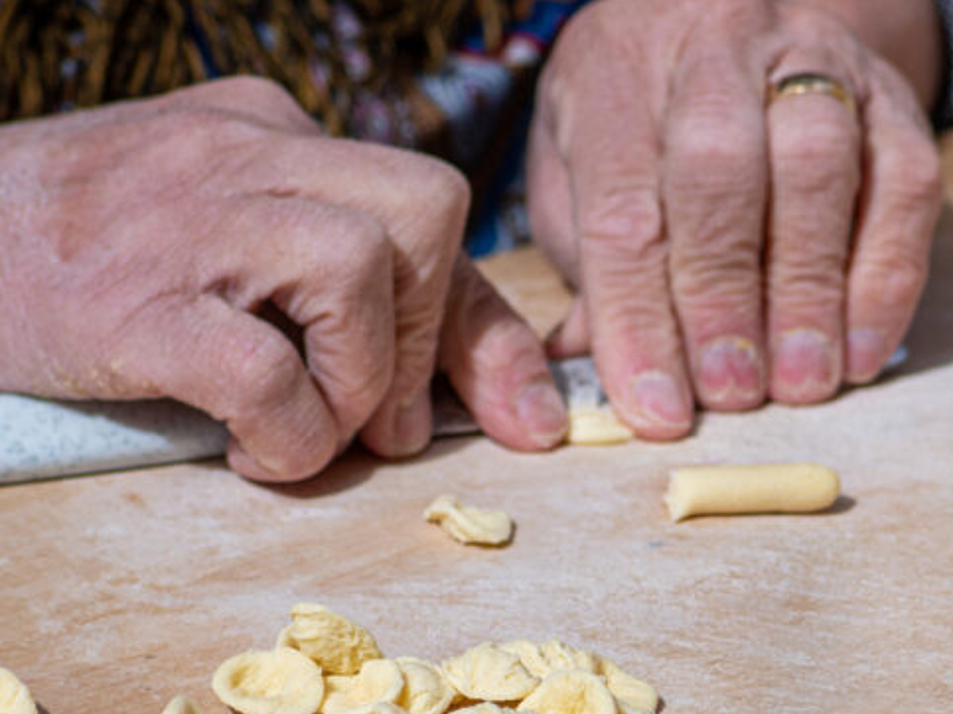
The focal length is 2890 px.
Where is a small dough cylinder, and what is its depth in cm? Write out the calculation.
Pixel: (752, 490)
Endpoints: (665, 494), (839, 486)
Span in pixels = √((839 - 665)² + (494 - 486)²) = 174 px
Real span ≈ 3.4 cm
Depth = focal length · real span / span in pixels = 2890 · 3.4 / 174 = 56.5 cm
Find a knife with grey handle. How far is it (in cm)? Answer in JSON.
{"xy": [87, 436], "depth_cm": 58.0}
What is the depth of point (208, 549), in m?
0.560
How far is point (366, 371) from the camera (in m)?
0.572
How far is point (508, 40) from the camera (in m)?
0.738
